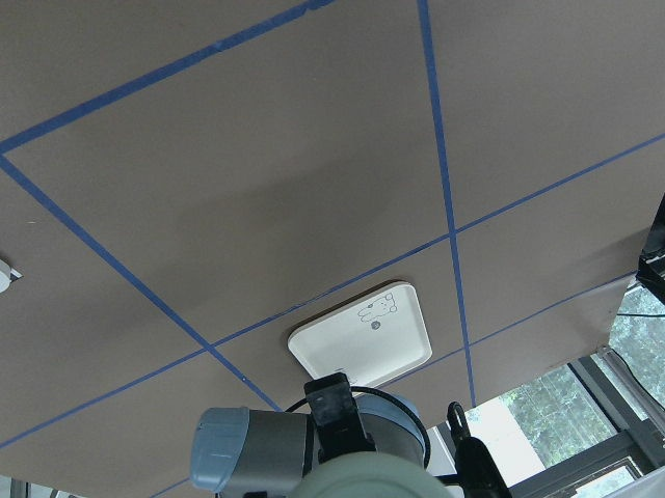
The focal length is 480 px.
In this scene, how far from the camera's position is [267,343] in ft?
2.49

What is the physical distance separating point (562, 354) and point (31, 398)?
1182 millimetres

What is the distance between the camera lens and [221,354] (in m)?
0.73

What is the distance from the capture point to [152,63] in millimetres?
400

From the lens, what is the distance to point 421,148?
0.57 metres

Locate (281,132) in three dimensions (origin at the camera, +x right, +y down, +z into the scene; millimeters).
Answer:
(-52, -121, 489)

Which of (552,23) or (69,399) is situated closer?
(552,23)

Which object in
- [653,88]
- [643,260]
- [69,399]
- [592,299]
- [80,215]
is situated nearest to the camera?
[80,215]

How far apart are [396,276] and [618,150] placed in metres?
0.37

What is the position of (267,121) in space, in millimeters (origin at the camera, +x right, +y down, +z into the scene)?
(-64, -128, 475)

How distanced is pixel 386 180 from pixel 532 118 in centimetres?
19.8

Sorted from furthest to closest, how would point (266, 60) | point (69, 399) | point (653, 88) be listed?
point (69, 399) > point (653, 88) > point (266, 60)

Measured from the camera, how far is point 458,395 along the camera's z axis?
1.22 m

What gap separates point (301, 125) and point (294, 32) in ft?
0.31

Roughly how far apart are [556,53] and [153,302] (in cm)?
55.7

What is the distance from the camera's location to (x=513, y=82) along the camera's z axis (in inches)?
21.51

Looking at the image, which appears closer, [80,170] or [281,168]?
[80,170]

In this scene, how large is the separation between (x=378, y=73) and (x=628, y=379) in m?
1.16

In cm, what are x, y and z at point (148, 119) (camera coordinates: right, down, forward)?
(-16.5, -11.8, 43.3)

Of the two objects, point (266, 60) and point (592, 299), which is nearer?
point (266, 60)

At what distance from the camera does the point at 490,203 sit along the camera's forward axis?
2.279 ft

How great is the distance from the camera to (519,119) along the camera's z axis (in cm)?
59.1

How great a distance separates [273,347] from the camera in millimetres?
770
